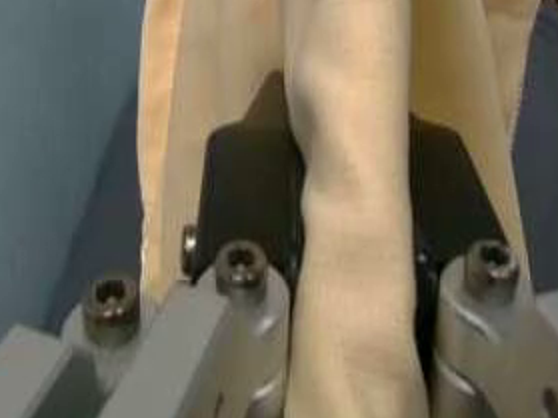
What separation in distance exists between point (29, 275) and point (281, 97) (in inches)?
28.81

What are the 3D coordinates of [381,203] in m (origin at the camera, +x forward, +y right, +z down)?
(0.102, 0.016, -0.001)

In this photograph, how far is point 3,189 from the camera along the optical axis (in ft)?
2.436

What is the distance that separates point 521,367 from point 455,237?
0.023 metres

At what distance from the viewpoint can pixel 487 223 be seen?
110 mm

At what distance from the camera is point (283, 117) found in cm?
12.8

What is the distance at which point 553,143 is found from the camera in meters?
0.731

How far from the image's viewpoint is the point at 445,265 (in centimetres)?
10.4

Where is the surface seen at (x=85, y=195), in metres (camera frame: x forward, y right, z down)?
(0.898, -0.271, -0.016)

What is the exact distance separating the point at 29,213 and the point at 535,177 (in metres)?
0.594

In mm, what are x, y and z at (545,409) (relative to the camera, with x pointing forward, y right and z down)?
(84, 33, 19)

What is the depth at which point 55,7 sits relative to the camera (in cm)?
82.8

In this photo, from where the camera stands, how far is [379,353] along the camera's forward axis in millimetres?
98

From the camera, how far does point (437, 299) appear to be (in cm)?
10.2

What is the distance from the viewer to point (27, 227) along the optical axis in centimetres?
78.8
